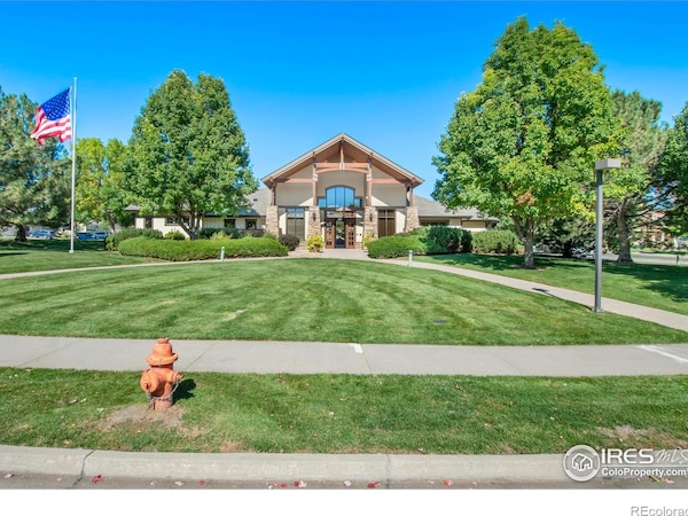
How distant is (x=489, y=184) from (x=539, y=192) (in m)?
2.06

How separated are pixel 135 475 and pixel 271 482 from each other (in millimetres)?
1134

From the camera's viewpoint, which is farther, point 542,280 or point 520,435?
point 542,280

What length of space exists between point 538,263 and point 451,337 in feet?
54.8

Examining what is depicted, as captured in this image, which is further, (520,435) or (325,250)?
(325,250)

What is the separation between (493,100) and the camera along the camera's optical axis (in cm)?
1675

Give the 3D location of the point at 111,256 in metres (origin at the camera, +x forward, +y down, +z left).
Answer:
(22.55, -0.10, 14.02)

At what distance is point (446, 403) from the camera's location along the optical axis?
4.29 metres

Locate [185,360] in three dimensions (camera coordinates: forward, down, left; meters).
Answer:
(5.50, 1.51, 2.33)

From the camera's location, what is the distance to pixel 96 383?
15.0 ft

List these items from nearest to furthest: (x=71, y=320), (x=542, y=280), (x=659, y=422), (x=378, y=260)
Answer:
(x=659, y=422)
(x=71, y=320)
(x=542, y=280)
(x=378, y=260)

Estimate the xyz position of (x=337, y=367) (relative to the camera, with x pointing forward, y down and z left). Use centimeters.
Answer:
(539, 156, 9)

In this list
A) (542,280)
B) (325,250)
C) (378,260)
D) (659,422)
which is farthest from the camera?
(325,250)

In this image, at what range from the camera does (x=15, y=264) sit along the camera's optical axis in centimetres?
1659

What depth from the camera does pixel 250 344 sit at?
6389 mm

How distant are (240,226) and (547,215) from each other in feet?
84.1

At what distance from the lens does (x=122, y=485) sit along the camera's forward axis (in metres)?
3.01

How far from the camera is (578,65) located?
15937 millimetres

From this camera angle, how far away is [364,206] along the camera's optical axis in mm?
32413

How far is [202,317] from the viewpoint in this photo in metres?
8.13

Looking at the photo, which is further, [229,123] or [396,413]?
[229,123]

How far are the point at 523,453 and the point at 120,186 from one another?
33.0 m

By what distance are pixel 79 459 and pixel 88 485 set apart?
0.26m
